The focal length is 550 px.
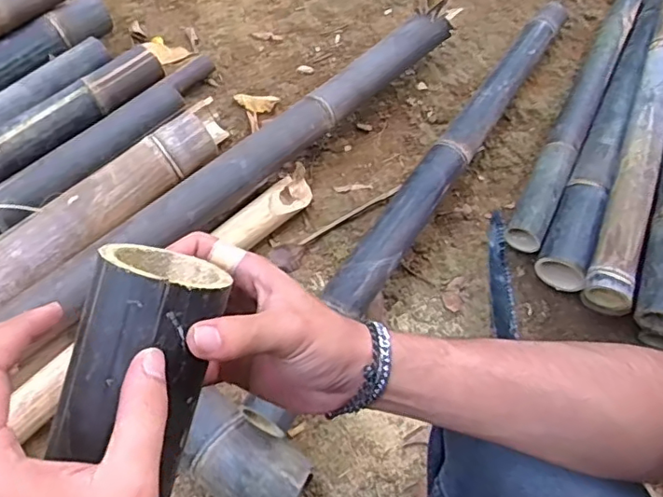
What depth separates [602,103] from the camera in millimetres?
1045

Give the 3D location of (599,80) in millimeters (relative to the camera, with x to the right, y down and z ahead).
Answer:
(520, -327, 1061)

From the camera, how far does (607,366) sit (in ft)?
1.146

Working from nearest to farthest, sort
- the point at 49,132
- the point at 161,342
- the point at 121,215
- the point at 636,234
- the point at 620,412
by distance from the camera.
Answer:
the point at 161,342 < the point at 620,412 < the point at 636,234 < the point at 121,215 < the point at 49,132

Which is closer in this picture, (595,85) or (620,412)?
(620,412)

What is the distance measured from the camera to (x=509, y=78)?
103.7cm

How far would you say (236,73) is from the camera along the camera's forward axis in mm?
1182

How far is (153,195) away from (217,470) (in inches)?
18.52

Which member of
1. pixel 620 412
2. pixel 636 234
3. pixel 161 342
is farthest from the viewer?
pixel 636 234

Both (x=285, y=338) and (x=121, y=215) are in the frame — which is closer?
(x=285, y=338)

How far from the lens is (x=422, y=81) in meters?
1.147

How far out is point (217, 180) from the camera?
0.857 metres

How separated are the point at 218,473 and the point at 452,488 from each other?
1.195ft

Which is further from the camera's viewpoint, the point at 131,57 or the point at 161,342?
the point at 131,57

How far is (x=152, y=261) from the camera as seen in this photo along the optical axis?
1.017 ft

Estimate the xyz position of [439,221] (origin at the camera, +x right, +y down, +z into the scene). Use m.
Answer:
(0.191, -0.049, 0.978)

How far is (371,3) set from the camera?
1.322 m

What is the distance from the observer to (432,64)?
46.49 inches

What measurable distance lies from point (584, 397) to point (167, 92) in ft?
2.943

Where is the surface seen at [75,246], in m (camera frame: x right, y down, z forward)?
(-0.400, -0.004, 0.870)

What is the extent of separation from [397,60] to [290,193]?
1.073ft

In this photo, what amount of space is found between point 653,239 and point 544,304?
0.188 m

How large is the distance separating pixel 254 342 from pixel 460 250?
2.387 ft
